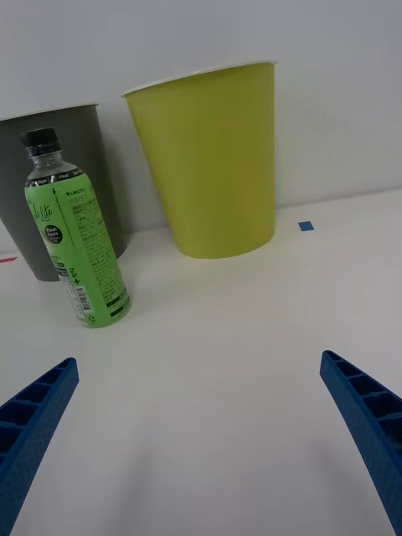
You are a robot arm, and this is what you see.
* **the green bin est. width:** 17 centimetres.
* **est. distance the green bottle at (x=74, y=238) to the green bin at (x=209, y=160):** 19 centimetres.
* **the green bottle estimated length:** 20 centimetres.
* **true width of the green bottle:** 6 centimetres.
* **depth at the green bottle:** 32 centimetres.
